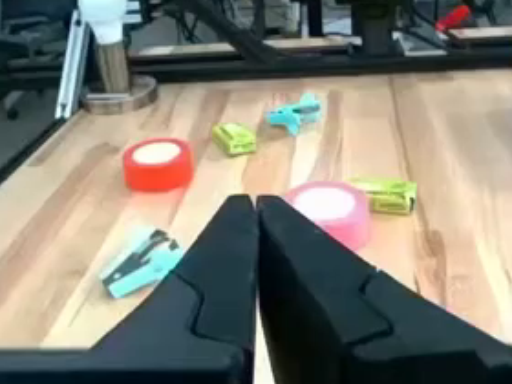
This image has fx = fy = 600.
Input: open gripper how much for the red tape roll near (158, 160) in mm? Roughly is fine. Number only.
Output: 61
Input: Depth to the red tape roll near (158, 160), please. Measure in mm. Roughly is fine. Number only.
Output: 523
